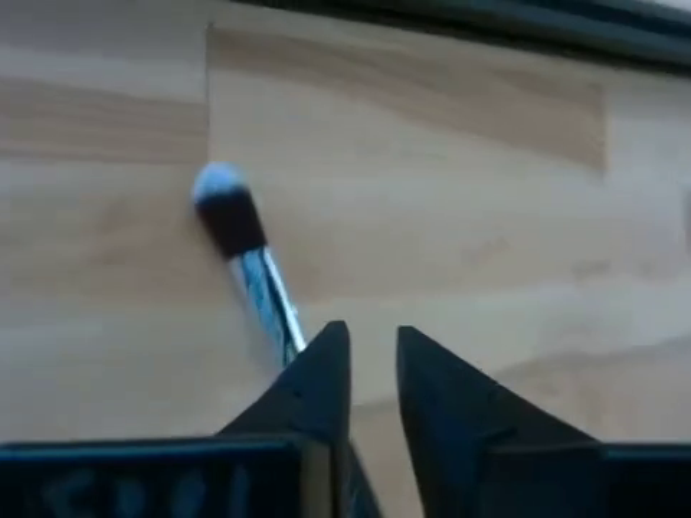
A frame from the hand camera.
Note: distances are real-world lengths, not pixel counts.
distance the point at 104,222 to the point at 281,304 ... 2 inches.
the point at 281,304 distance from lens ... 6 inches.
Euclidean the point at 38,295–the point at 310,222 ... 3 inches.
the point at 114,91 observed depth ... 5 inches.
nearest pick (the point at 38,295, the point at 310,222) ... The point at 38,295.
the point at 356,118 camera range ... 7 inches.
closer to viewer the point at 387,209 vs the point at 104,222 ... The point at 104,222.
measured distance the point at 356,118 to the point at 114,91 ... 3 inches.
